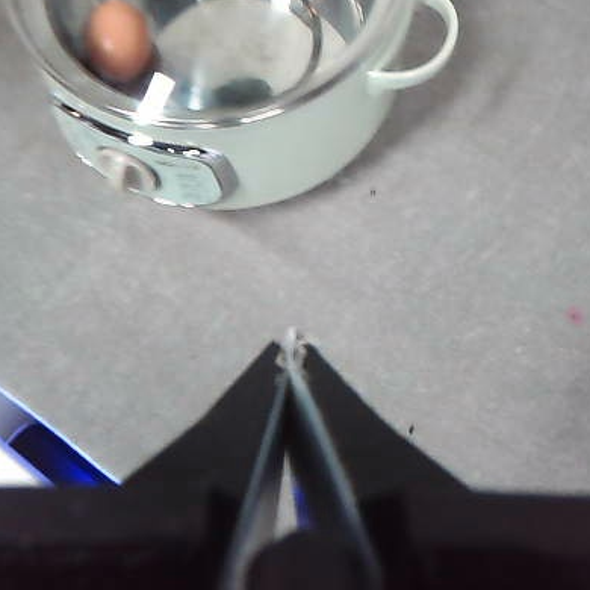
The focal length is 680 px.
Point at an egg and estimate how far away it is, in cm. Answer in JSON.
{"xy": [117, 41], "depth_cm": 43.9}
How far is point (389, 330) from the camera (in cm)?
45.6
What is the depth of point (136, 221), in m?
0.488
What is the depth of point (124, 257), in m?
0.480
